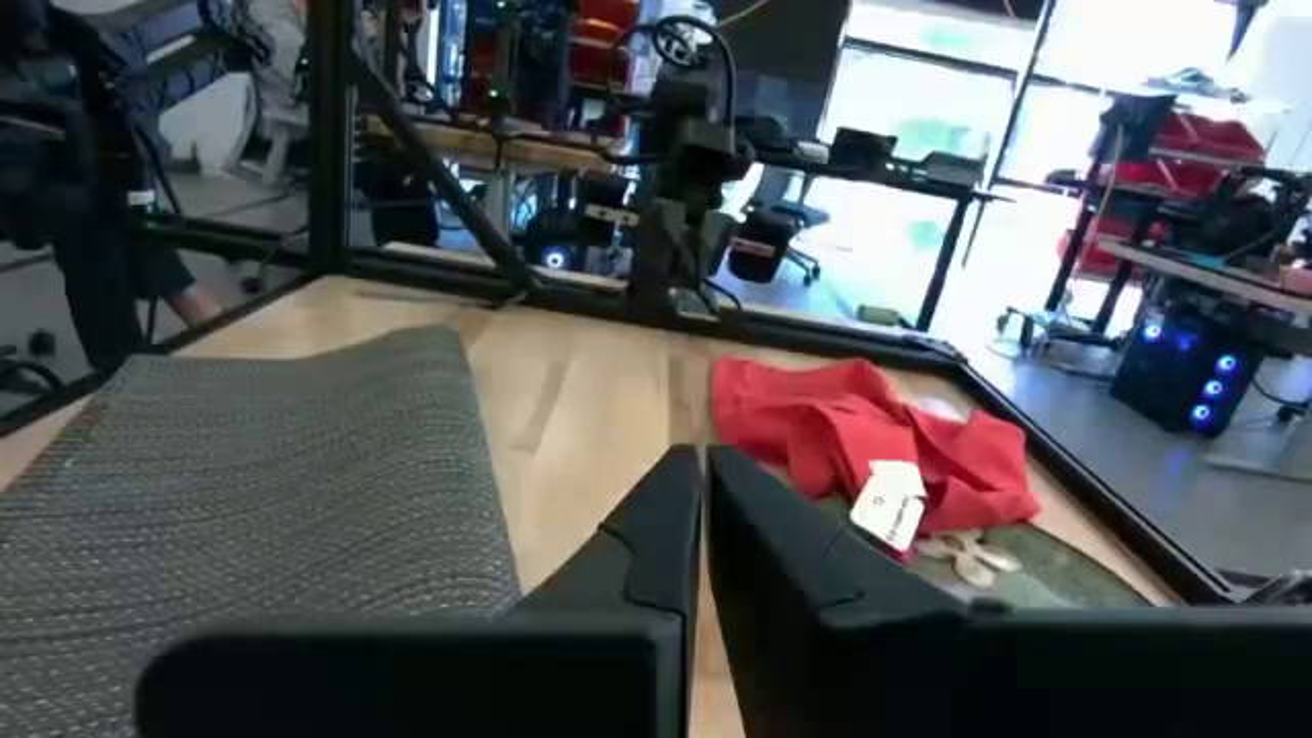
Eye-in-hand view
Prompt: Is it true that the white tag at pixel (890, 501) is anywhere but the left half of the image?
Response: yes

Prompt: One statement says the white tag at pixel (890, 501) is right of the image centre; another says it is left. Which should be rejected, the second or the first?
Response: the second

